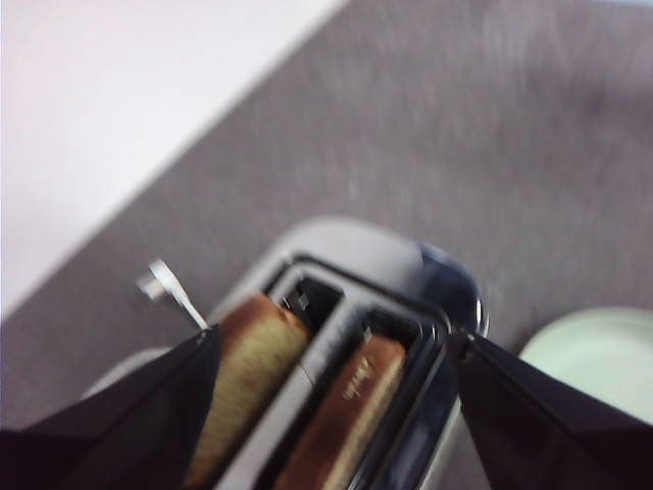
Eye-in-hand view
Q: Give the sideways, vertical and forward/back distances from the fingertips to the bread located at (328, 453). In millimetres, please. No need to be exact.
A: Left by 3 mm, down by 103 mm and forward by 62 mm
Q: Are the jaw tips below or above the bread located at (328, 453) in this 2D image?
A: Above
